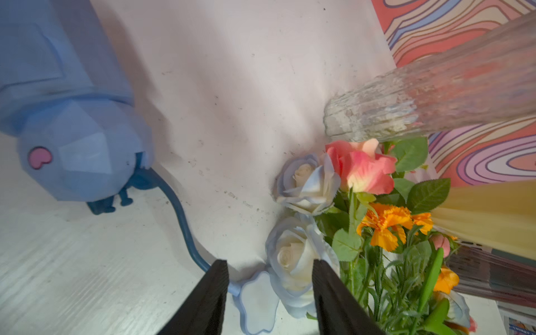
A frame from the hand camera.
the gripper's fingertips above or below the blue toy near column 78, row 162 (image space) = Below
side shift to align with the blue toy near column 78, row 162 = 8.6 centimeters to the left
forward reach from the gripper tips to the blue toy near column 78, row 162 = 1.3 centimeters
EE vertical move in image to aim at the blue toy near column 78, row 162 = Up
